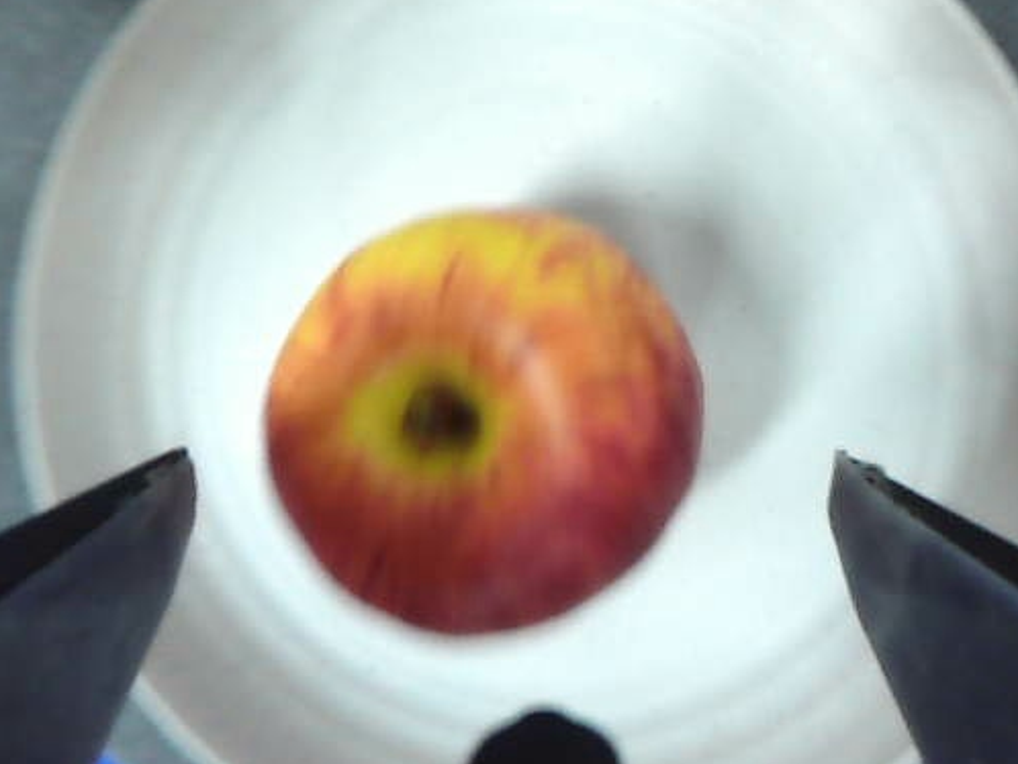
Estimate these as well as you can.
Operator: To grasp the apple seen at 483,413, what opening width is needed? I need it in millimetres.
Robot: Approximately 66 mm
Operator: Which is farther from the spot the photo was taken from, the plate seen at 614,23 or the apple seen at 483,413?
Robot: The plate
